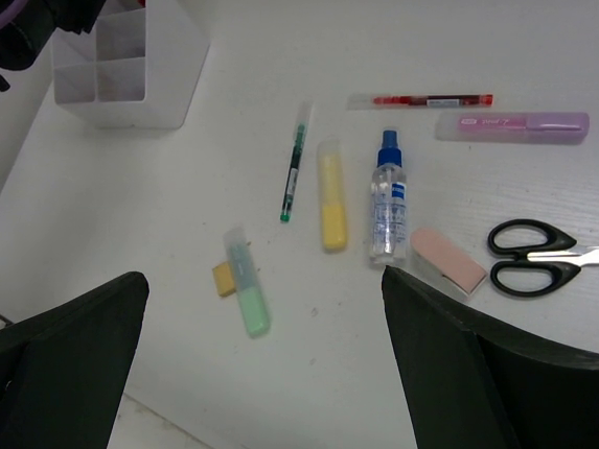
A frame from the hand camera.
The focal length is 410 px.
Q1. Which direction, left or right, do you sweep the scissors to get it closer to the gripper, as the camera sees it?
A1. Left

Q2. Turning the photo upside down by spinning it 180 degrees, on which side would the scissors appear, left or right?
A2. Left

